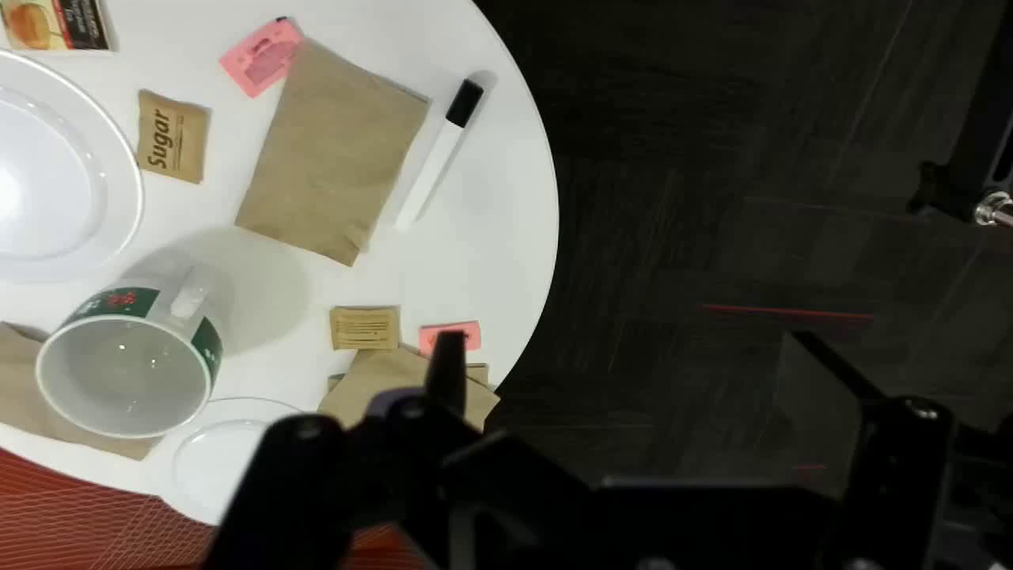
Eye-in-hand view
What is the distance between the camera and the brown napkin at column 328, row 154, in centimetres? Close to 48.3 centimetres.
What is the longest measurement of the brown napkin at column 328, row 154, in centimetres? Roughly 16.4 centimetres at its longest.
